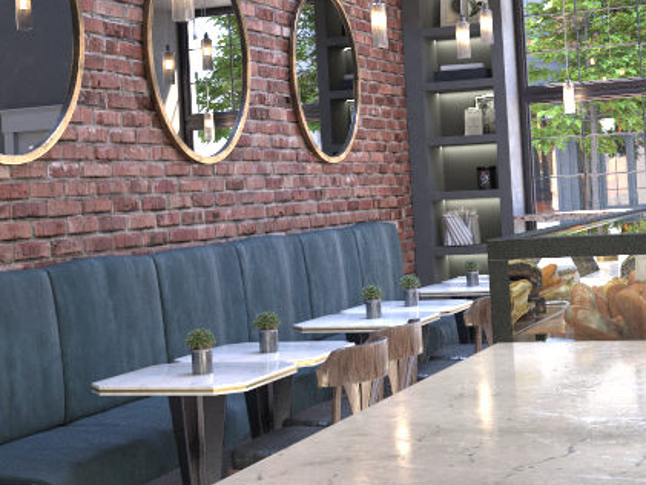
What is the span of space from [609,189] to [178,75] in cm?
449

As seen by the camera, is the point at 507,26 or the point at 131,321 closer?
the point at 131,321

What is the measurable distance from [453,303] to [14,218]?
253 centimetres

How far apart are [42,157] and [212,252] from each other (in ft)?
4.44

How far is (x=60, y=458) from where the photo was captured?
16.2 feet

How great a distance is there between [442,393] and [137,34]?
17.6ft

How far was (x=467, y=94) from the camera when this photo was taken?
35.2 feet

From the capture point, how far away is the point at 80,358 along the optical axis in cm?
577

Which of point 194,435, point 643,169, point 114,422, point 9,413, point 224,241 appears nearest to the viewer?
point 194,435

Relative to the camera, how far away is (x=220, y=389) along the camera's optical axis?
4.65 meters

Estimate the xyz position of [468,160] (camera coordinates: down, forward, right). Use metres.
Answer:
(-0.65, 10.77, 1.16)

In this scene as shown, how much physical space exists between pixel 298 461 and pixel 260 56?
6932 millimetres

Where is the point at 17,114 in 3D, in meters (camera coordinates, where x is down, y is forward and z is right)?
(-0.54, 5.69, -1.27)

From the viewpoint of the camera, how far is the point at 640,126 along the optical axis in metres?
10.3

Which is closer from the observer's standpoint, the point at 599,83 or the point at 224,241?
the point at 224,241

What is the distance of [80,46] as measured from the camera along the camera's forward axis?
612cm

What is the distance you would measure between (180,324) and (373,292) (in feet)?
3.09

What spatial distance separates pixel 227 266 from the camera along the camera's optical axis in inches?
281

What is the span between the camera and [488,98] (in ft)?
35.0

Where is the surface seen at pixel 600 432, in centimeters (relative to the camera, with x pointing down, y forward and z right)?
(17, 126, 26)

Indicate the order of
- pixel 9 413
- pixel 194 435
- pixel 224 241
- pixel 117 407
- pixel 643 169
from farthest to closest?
1. pixel 643 169
2. pixel 224 241
3. pixel 117 407
4. pixel 9 413
5. pixel 194 435

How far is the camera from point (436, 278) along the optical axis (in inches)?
416

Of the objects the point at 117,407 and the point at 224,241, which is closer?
the point at 117,407
